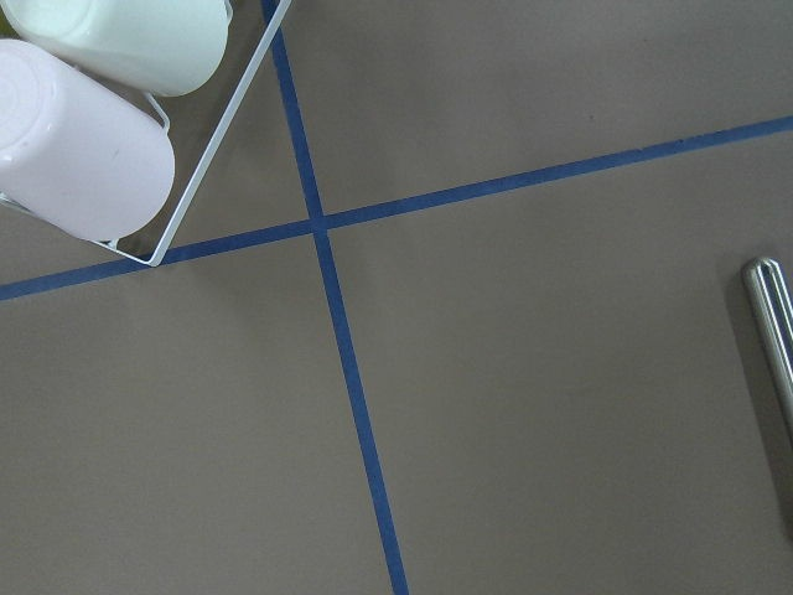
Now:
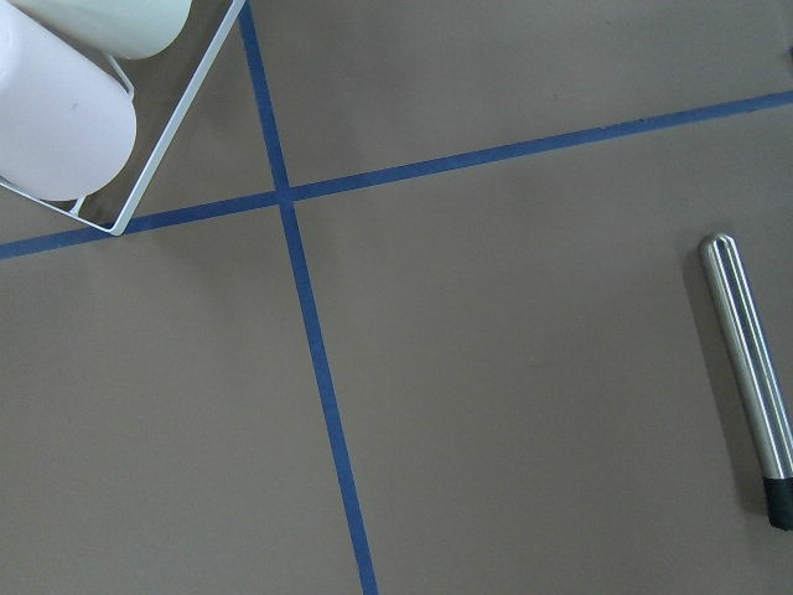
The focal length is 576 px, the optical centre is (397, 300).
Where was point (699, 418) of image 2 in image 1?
[742, 447]
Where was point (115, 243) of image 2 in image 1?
[153, 274]
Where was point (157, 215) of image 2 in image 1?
[194, 245]
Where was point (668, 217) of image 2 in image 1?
[709, 240]
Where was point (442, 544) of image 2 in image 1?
[479, 575]
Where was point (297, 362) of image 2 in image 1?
[332, 391]
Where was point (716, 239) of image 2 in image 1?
[760, 264]
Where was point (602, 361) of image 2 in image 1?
[641, 388]
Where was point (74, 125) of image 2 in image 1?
[116, 171]
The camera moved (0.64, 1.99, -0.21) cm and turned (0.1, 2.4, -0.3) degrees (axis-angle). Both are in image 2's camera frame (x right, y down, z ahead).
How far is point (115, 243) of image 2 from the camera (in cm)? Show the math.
In image 1: (153, 274)
Lens distortion: small
With the camera's turn undone = (153, 274) rotated by (-0.1, -2.4, 0.3) degrees = (124, 273)
Shift in y = 273 − 243 = 30 px
Pixels from centre = 273 − 300 = -27 px
Depth = (focal length × move down − pixels from centre × move ahead) ÷ shift = (576 × 1.99 − (-27) × (-0.21)) ÷ 30 = (1146.24 − 5.67) ÷ 30 = 1140.57 ÷ 30 = 38.0 cm
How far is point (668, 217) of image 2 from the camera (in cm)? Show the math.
In image 1: (709, 240)
Lens distortion: small
With the camera's turn undone = (709, 240) rotated by (-0.1, -2.4, 0.3) degrees = (679, 244)
Shift in y = 244 − 217 = 27 px
Pixels from centre = 244 − 300 = -56 px
Depth = (focal length × move down − pixels from centre × move ahead) ÷ shift = (576 × 1.99 − (-56) × (-0.21)) ÷ 27 = (1146.24 − 11.76) ÷ 27 = 1134.48 ÷ 27 = 42.0 cm
